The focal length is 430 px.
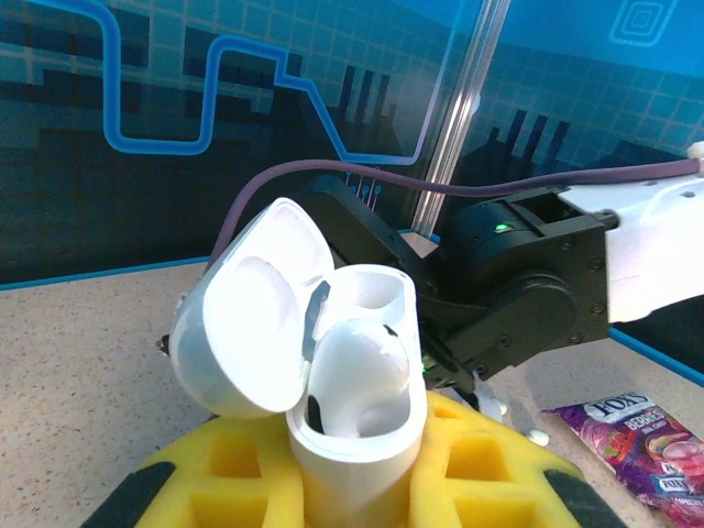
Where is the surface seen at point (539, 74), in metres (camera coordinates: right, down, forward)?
(0.351, -0.353, 0.793)

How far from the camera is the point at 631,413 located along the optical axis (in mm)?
445

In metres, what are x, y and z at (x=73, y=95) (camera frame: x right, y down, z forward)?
(-0.295, -0.178, 0.448)

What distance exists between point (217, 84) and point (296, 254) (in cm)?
53.6

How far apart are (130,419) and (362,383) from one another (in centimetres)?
34.9

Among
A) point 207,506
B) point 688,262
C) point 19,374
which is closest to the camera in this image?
point 207,506

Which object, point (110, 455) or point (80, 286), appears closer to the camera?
point (110, 455)

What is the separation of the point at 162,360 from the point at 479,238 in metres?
0.337

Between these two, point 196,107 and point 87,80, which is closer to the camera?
point 87,80

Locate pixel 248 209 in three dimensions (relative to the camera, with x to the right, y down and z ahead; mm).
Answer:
(-162, -84, 668)

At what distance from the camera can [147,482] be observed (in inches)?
2.24

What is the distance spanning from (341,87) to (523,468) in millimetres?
701

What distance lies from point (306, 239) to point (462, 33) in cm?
87.3

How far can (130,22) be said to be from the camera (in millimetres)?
454

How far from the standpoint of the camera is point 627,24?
2.263 ft

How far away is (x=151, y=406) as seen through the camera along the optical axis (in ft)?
1.177

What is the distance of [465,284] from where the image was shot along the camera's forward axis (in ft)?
0.630

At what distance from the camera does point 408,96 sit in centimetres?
80.2

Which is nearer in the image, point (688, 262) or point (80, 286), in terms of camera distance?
point (688, 262)

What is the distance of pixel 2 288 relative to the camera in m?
0.466

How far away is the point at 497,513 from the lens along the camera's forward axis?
55 mm

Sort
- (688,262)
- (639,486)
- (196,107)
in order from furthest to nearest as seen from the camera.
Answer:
(196,107), (639,486), (688,262)
